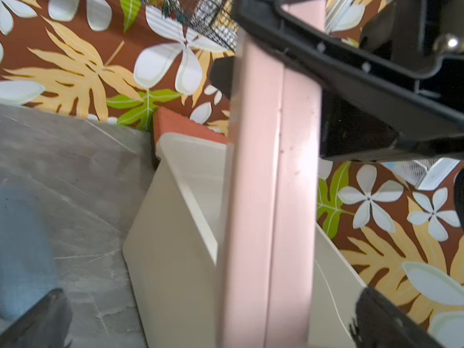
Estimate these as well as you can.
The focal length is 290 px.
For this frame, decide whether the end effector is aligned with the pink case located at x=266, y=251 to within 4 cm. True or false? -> True.
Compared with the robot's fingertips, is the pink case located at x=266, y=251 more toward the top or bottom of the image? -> Top.
